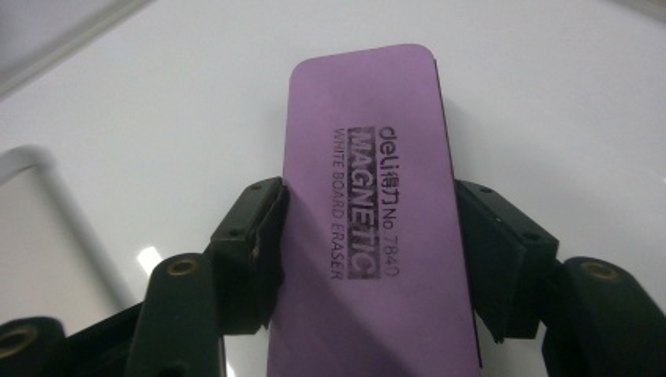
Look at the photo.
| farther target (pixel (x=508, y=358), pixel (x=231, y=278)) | pixel (x=508, y=358) |
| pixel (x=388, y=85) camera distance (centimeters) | 9.6 |
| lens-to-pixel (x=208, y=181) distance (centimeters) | 14.4 |
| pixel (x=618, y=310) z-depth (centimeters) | 5.4 |
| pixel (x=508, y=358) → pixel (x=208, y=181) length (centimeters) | 12.7 |
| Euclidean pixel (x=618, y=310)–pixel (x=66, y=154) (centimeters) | 20.4 |
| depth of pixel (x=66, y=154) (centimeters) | 16.0 |
